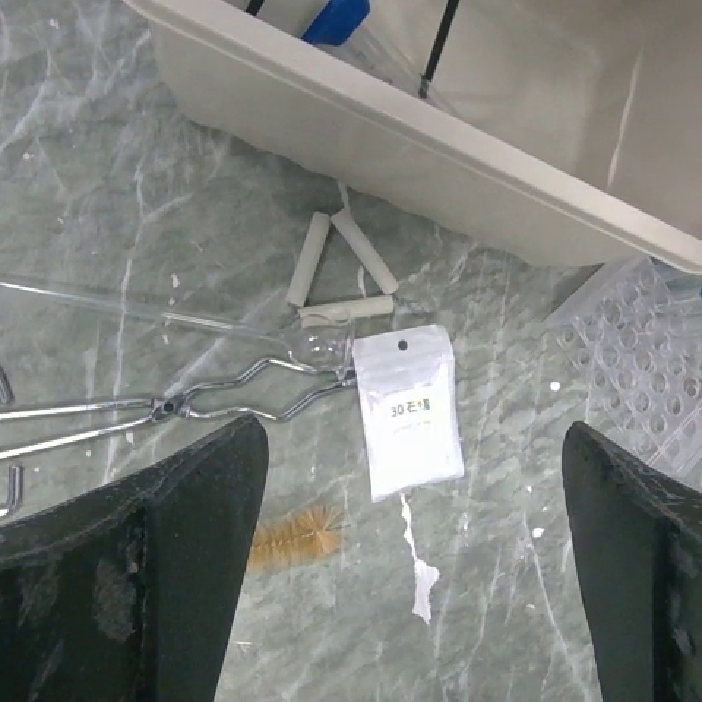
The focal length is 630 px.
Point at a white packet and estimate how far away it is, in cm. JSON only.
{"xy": [402, 359], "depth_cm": 35.4}
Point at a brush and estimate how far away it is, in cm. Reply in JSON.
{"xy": [296, 540], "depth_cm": 33.1}
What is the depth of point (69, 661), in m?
0.07
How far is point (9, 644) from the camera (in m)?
0.06
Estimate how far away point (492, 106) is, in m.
0.41
